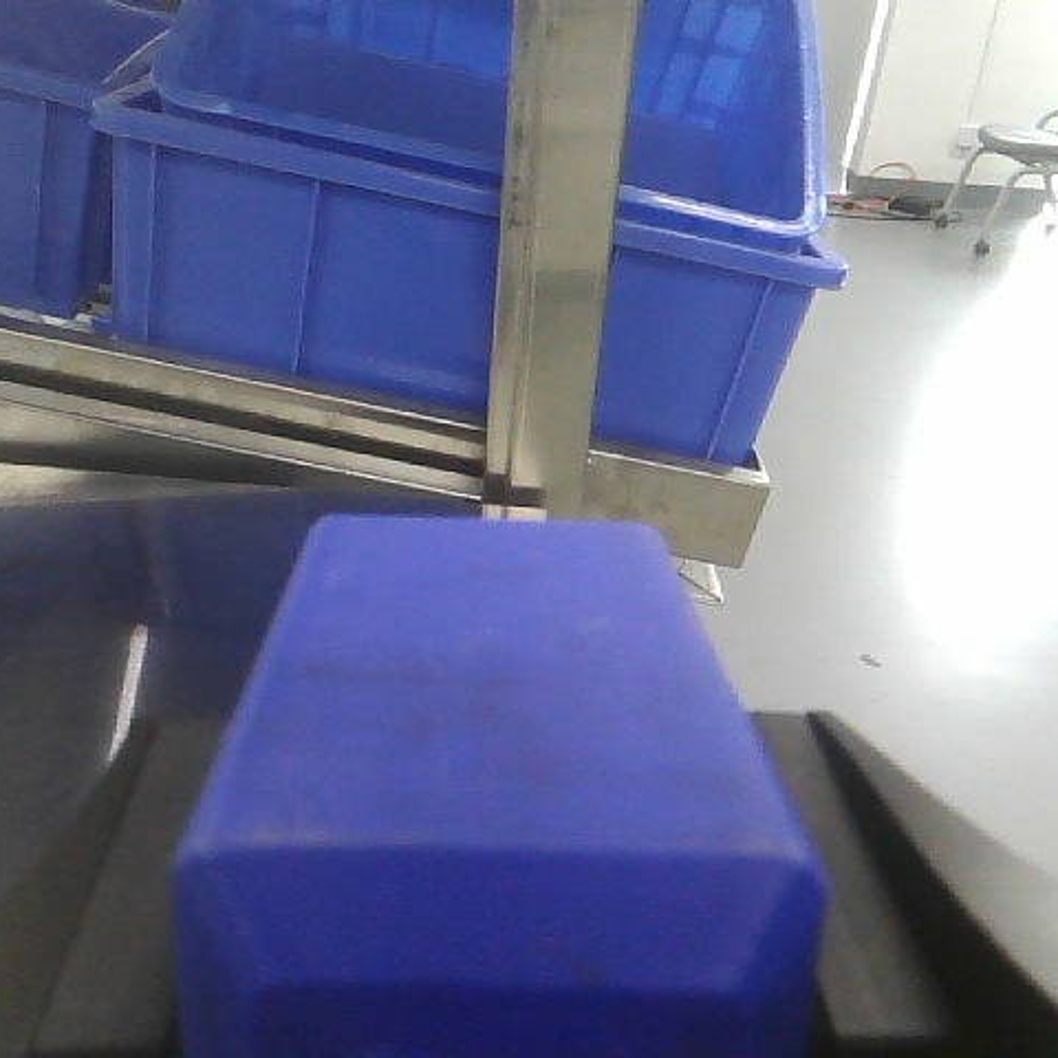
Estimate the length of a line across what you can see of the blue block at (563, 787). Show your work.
True size ≈ 4.0 cm
Edges: (206, 787), (781, 787)
Size in the image = 781 − 206 = 575 px
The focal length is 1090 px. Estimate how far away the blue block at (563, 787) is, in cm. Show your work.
Depth = focal length × true size ÷ size in the image = 1090 × 4.0 ÷ 575 = 7.6 cm
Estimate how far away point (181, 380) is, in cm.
70.7
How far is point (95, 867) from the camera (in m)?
0.087
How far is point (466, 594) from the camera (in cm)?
10.3
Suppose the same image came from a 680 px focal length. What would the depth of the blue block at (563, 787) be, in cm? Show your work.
Depth = focal length × true size ÷ size in the image = 680 × 4.0 ÷ 575 = 4.7 cm
